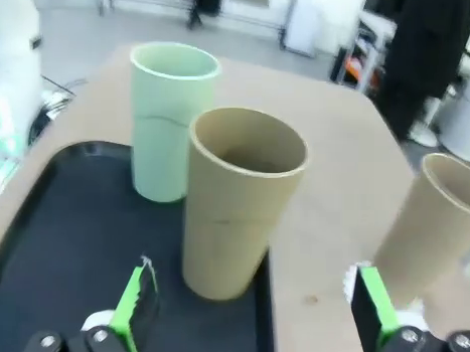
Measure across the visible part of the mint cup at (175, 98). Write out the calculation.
Actual size ≈ 17.2 cm
Edge pixels: (175, 42), (175, 200)
Size in pixels = 200 - 42 = 158 px
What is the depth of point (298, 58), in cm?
362.5
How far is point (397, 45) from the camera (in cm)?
191.5
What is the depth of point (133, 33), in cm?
317.5
